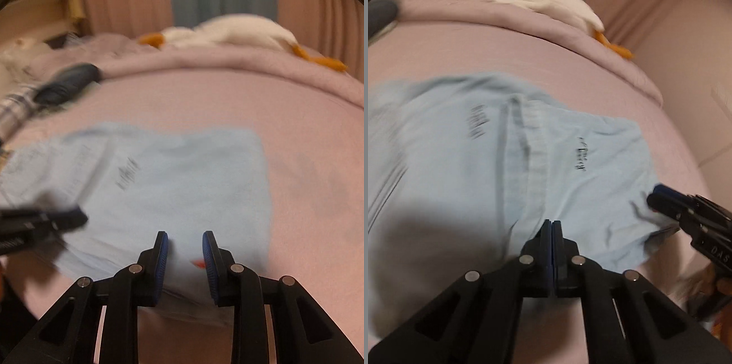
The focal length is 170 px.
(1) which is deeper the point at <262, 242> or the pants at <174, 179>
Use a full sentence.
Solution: Seen from the camera, of the point at <262, 242> and the pants at <174, 179> the further one is the pants at <174, 179>.
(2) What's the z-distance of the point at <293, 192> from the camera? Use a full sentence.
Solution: Relative to the camera, the point at <293, 192> sits at a depth of 15.7 cm.
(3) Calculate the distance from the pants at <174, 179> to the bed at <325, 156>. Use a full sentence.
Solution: A straight line from the pants at <174, 179> to the bed at <325, 156> would be 21.8 cm long.
